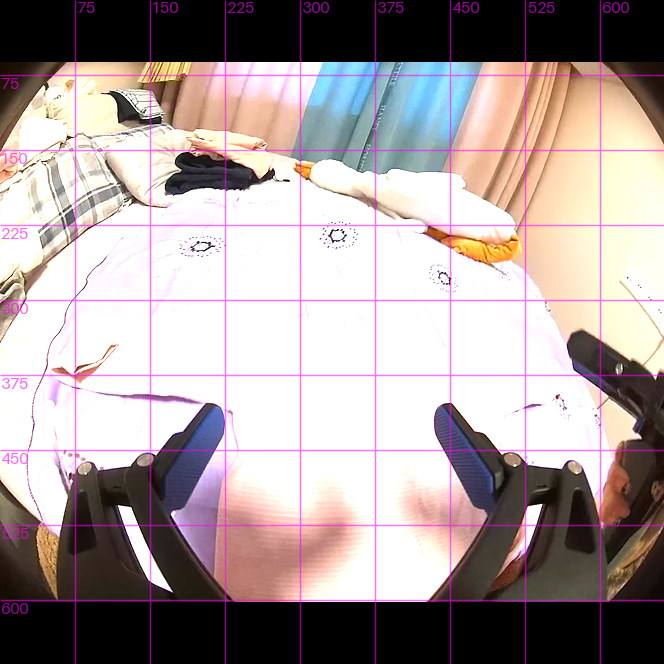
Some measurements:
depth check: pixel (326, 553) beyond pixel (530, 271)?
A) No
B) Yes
A
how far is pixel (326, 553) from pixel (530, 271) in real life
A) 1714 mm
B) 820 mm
A
